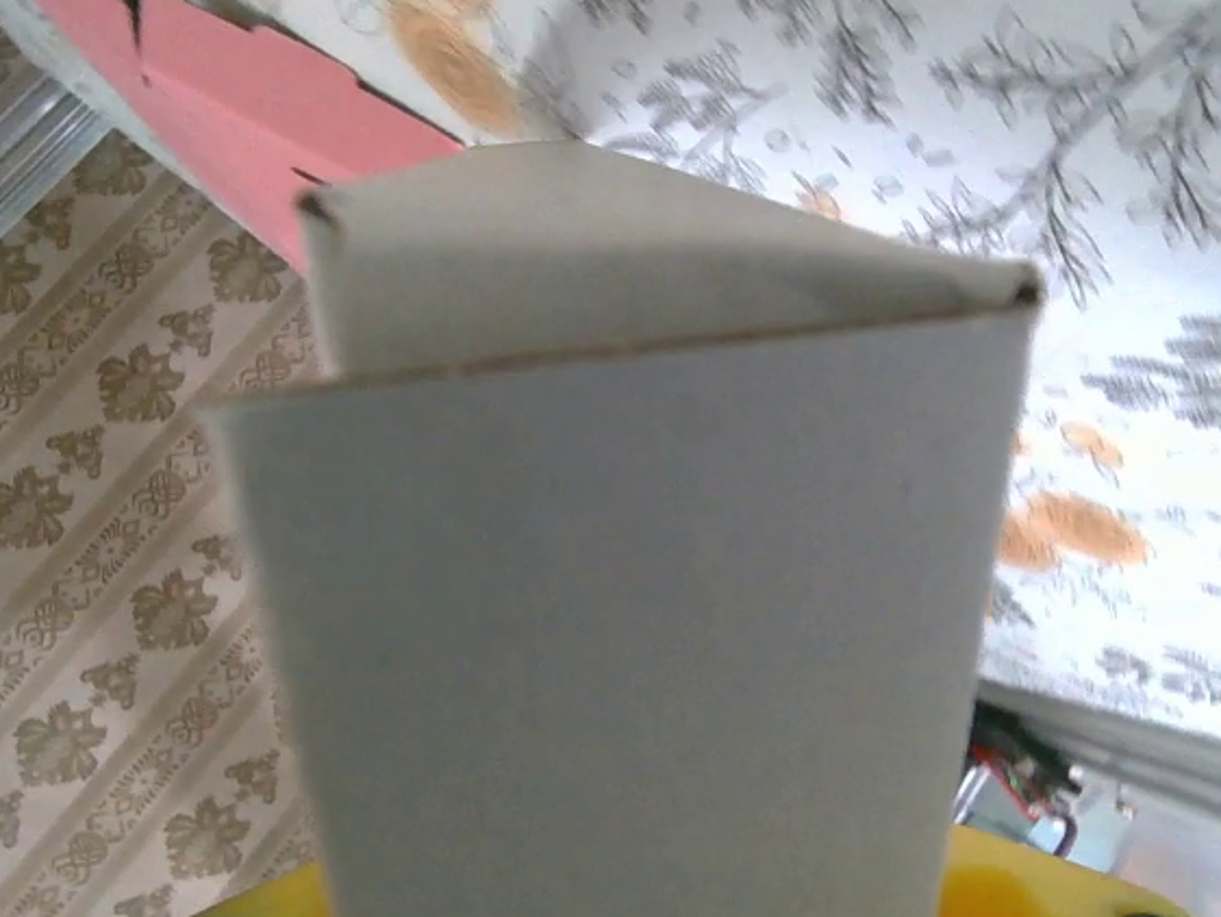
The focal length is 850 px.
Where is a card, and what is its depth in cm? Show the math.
Position in the image: (642, 629)
Endpoints: (247, 541), (977, 669)
Size in the image = √((977 - 247)² + (669 - 541)²) = 741 px
Real size ≈ 4.5 cm
Depth = focal length · real size / size in the image = 850 · 4.5 / 741 = 5.2 cm
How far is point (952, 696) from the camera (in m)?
0.06
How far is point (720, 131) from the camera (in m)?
0.17
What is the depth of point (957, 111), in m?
0.13
